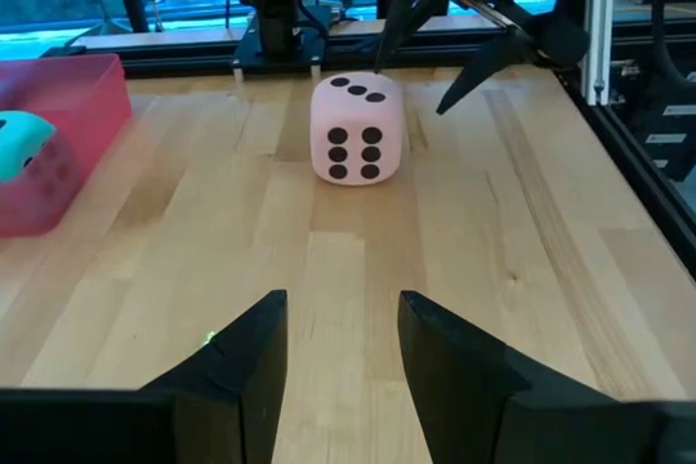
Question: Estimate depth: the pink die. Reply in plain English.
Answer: In camera coordinates, the pink die has a depth of 32.7 cm.

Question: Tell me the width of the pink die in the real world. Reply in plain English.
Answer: To grasp the pink die, the gripper must open about 7.2 cm.

